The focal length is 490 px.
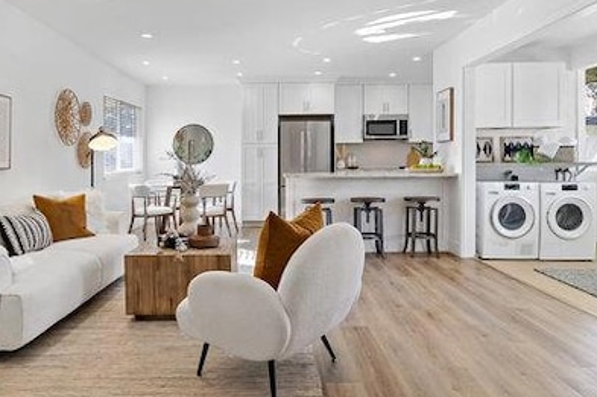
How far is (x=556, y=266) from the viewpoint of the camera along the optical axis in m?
5.50

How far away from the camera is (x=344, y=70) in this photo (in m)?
7.71

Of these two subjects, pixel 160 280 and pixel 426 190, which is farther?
pixel 426 190

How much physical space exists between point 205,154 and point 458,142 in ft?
15.3

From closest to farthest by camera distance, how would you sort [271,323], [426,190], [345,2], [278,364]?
[271,323] → [278,364] → [345,2] → [426,190]

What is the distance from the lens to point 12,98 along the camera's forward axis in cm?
418

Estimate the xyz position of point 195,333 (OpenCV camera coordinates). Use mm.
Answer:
(-528, 675, 2489)

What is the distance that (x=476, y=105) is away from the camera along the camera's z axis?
6221 millimetres

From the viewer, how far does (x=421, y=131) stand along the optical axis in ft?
29.6

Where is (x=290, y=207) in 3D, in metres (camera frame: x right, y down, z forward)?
(-0.11, 0.10, 6.10)

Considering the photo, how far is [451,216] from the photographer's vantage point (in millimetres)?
6206

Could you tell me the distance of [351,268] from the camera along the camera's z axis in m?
2.51

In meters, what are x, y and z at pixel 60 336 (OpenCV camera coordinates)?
(-1.55, 0.89, 3.12)

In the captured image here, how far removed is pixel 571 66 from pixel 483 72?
128cm

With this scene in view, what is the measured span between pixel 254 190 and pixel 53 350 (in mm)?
5872

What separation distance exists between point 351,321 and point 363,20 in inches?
119

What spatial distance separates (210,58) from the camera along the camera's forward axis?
6589 mm

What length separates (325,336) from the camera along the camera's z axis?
3183 millimetres

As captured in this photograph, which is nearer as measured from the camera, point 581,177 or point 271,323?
point 271,323

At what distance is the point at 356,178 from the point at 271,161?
2.81m

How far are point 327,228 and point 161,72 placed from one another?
608cm

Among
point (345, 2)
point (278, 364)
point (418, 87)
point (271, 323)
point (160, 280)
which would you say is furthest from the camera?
point (418, 87)

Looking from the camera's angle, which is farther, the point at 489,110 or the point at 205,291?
the point at 489,110
